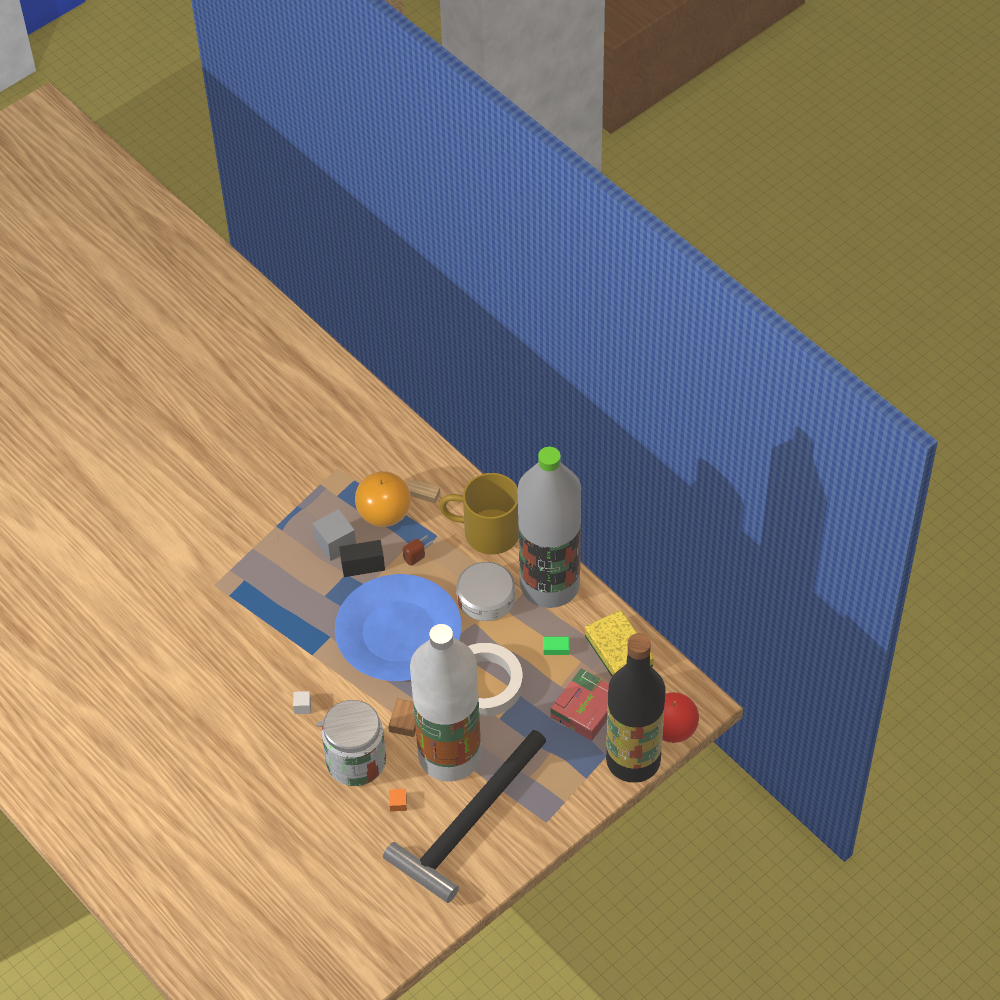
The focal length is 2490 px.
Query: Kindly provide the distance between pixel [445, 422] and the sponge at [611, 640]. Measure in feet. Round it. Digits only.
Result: 4
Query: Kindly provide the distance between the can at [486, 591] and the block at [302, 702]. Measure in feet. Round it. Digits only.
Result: 1
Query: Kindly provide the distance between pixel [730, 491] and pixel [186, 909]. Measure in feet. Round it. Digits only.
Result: 4
